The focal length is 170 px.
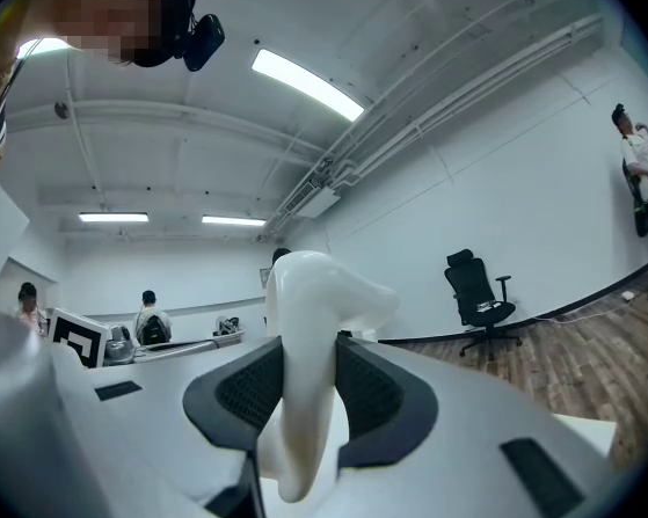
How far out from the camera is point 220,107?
1.55 meters

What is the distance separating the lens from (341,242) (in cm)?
354.7

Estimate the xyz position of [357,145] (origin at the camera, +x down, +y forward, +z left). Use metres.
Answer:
(-1.766, 2.398, -0.545)

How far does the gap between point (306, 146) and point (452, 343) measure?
3.76m

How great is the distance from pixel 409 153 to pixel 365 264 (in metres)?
2.03

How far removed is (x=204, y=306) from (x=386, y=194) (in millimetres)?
4262

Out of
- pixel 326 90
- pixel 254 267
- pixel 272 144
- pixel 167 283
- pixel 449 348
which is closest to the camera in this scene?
pixel 326 90

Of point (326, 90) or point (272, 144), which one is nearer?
point (326, 90)

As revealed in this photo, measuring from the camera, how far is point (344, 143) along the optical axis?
8.571 ft

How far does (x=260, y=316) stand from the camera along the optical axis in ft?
13.10

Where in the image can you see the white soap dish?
[317,296]

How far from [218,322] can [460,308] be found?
4.10 meters

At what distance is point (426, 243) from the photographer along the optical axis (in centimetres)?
235.6

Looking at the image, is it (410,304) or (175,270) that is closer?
(410,304)

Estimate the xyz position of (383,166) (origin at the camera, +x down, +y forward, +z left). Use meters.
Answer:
(-1.607, 2.746, -1.051)

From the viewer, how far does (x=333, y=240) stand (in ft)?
12.17

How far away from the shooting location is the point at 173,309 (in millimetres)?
2837

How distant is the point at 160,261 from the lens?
2.90 meters
